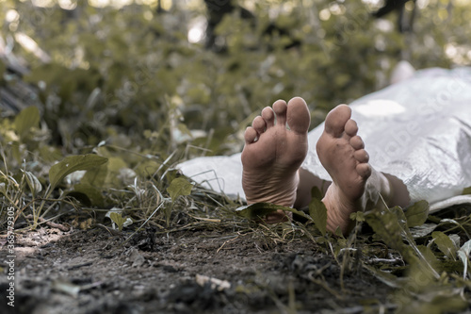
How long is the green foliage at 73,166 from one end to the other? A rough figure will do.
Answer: 0.10 m
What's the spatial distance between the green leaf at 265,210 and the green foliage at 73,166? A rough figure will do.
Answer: 0.33 m
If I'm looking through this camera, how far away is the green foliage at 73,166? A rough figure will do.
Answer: 1.07 m
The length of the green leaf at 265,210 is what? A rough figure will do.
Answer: 0.13 m
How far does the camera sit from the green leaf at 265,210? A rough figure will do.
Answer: 1.08 m
